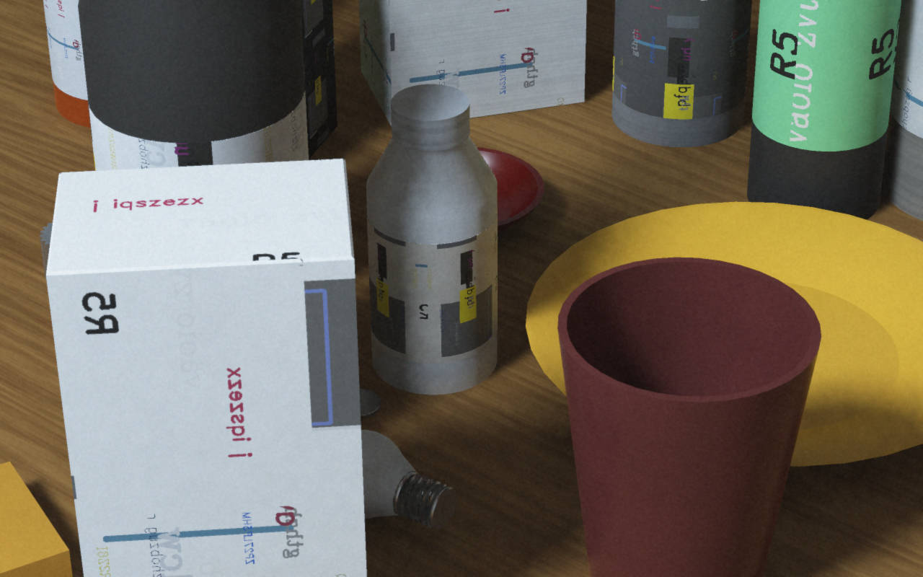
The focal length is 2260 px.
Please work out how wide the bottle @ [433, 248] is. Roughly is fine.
around 5 cm
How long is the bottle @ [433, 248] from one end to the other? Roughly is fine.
around 12 cm
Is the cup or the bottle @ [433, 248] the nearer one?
the cup
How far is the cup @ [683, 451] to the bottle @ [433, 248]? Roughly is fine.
around 17 cm
